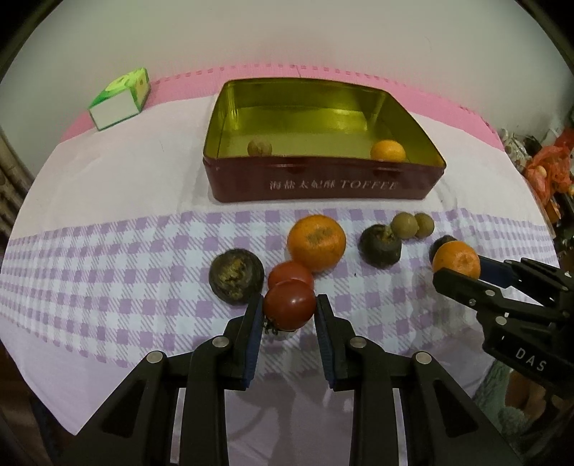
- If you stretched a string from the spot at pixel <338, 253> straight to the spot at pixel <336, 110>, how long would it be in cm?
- 24.9 cm
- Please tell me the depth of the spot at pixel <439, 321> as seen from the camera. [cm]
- 15.1 cm
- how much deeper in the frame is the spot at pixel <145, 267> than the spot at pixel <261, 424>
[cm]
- 4.5 cm
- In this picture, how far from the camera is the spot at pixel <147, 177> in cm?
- 20.1 cm
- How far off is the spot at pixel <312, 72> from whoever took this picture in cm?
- 35.7 cm
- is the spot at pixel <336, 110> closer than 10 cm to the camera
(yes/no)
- No
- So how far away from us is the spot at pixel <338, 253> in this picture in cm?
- 14.7 cm
